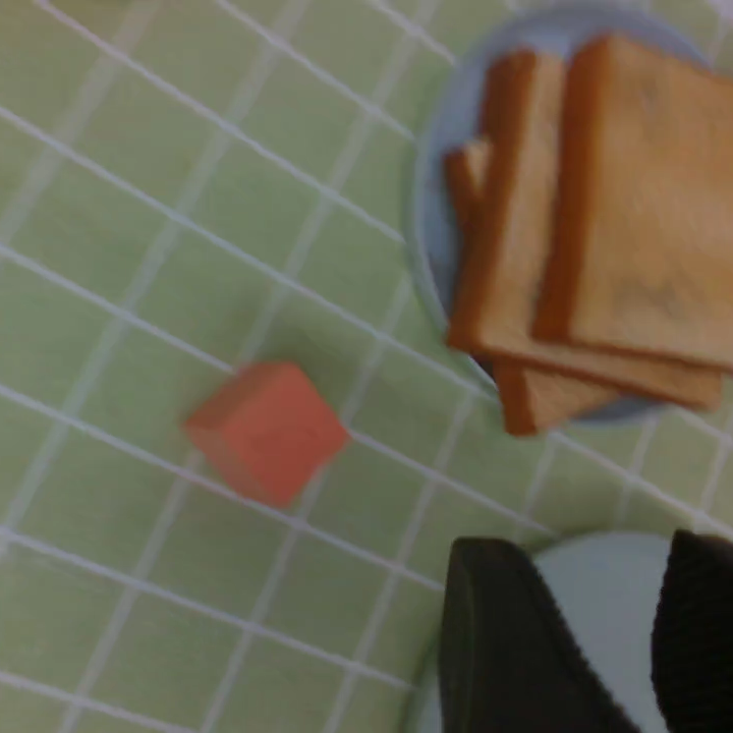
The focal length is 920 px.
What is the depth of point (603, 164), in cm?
31.9
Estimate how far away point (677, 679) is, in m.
0.109
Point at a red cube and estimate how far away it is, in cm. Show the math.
Pixel: (269, 432)
Endpoints: (224, 383), (310, 479)
Apparent size = sqrt((310 - 224)**2 + (479 - 383)**2) = 129 px
Physical size ~ 4.5 cm
Distance = focal length * physical size / apparent size = 920 * 4.5 / 129 = 32.1 cm
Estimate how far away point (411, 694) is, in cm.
35.5
